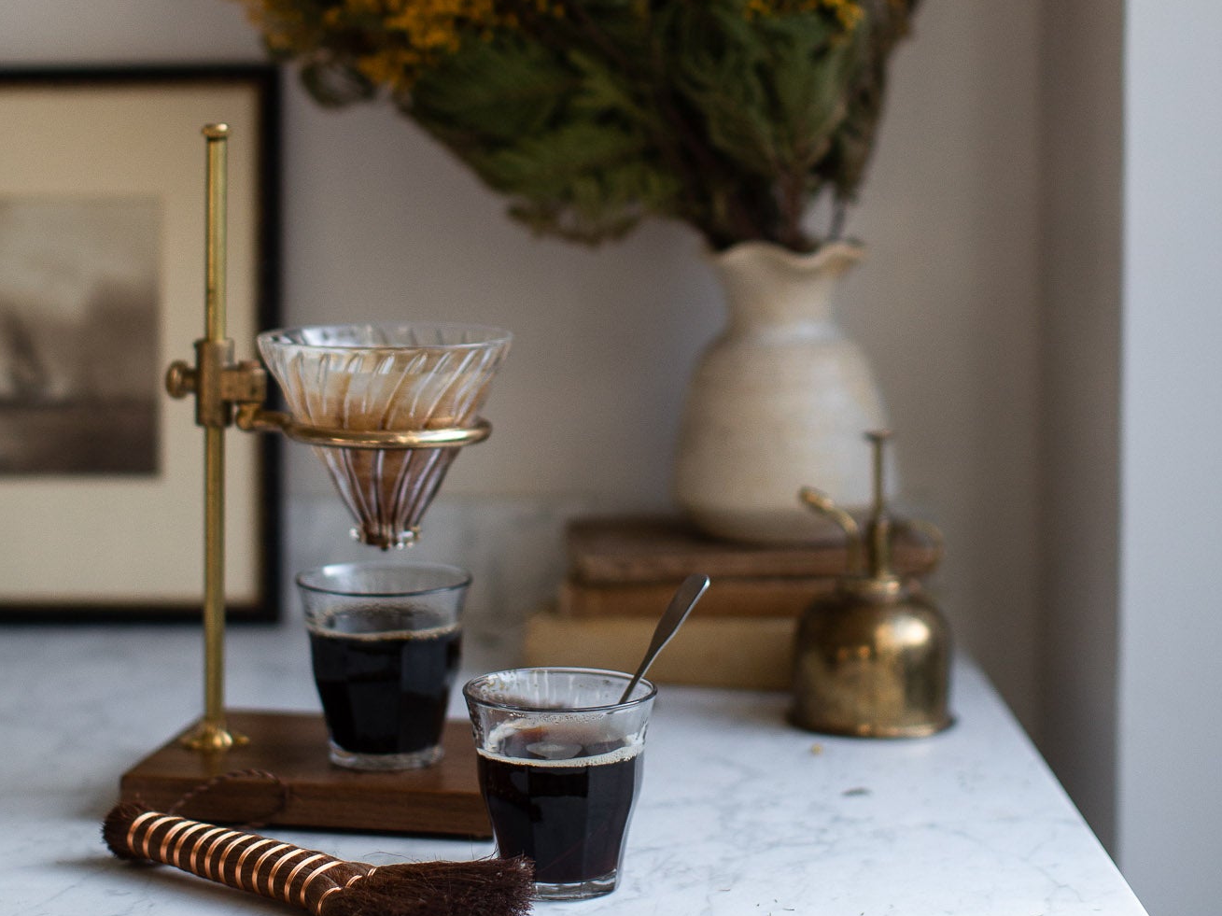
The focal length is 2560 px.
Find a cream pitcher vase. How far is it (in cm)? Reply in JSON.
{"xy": [778, 399], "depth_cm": 136.8}
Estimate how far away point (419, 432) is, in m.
1.149
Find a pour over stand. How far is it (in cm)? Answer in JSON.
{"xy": [287, 730], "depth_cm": 121.9}
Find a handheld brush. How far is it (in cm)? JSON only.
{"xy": [332, 886], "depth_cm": 104.4}
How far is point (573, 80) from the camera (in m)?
1.351
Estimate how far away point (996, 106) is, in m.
1.505
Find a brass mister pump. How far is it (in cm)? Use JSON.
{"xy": [872, 638], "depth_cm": 126.8}
